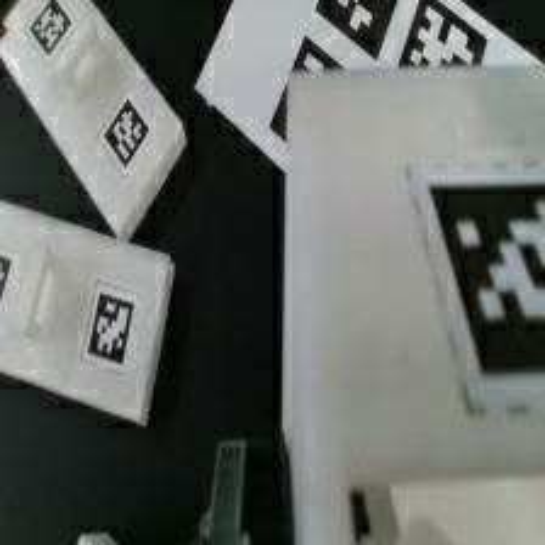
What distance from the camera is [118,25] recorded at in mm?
273

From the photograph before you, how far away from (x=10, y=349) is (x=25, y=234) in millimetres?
39

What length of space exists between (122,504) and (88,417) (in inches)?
1.36

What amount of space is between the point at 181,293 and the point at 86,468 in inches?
2.87

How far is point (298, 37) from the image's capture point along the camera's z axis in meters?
0.270

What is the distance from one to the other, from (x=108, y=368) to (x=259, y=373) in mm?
82

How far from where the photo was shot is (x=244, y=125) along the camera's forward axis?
0.255m

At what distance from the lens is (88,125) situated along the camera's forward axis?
24.2 centimetres

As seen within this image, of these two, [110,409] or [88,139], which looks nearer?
[110,409]

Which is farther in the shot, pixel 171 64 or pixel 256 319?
pixel 171 64

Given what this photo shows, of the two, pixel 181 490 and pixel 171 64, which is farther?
pixel 171 64

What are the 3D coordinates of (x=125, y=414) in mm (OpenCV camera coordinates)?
(-80, 44, 204)

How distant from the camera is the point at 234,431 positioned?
213mm

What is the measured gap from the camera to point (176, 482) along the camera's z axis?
20.7cm

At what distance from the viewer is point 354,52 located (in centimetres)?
26.6

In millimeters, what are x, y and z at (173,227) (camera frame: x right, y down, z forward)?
(-64, -14, 239)

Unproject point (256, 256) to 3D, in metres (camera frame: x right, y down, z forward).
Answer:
(-0.012, -0.004, 0.235)

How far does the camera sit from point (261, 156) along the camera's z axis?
9.83 inches

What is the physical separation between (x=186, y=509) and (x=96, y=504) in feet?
0.157

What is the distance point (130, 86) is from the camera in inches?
9.76

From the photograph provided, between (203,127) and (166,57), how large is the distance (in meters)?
0.043
